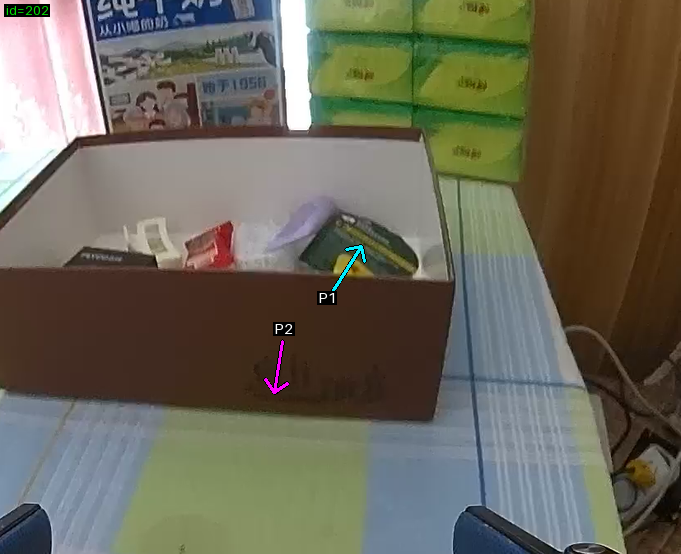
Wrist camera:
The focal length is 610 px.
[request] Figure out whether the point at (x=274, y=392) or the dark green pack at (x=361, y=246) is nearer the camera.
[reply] the point at (x=274, y=392)
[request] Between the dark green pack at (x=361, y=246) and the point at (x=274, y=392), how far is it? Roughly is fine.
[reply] 19cm
